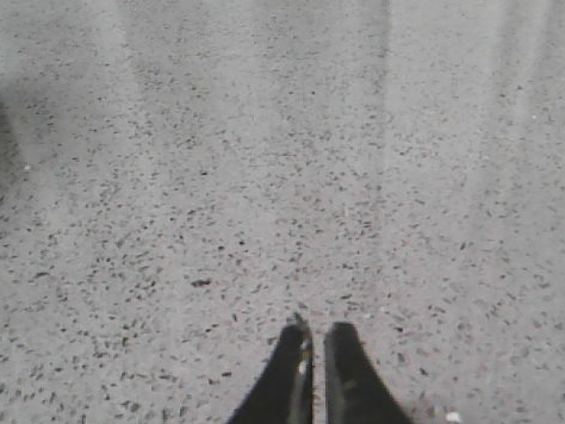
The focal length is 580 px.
For my depth test, please say which of the surface at (256, 187) and the surface at (305, 287) is the farther object.
1. the surface at (256, 187)
2. the surface at (305, 287)
Answer:
1
The surface at (478, 251) is how far from the surface at (117, 385)?
1. 121 mm
2. 59 mm
3. 522 mm
4. 252 mm
Answer:
1
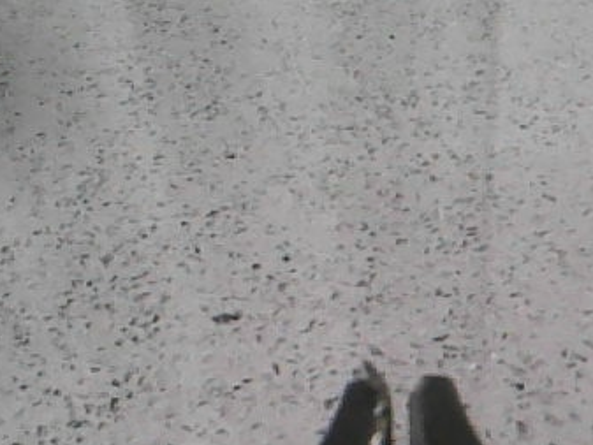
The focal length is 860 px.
For my depth test, please say which of the surface at (400, 183) and the surface at (74, 138) is the farther object.
1. the surface at (74, 138)
2. the surface at (400, 183)
Answer:
1
The surface at (74, 138) is how far from the surface at (592, 64)?
1. 279 mm
2. 163 mm
Answer:
2
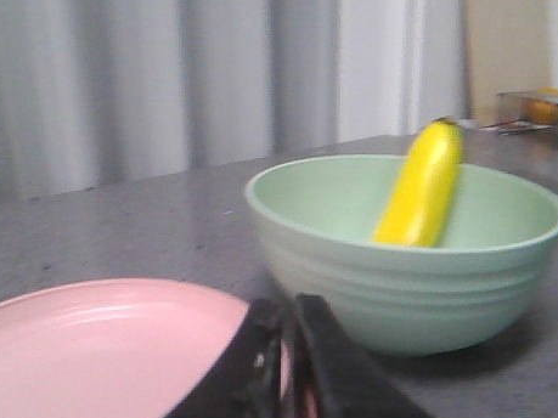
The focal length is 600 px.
For my depth test, please say which of the surface at (465, 79) and the surface at (79, 28) is the farther object.
1. the surface at (79, 28)
2. the surface at (465, 79)
Answer:
2
The surface at (258, 180) is how far from the surface at (465, 79)?
1. 3723 mm
2. 1705 mm
3. 8129 mm
4. 781 mm
Answer:
4
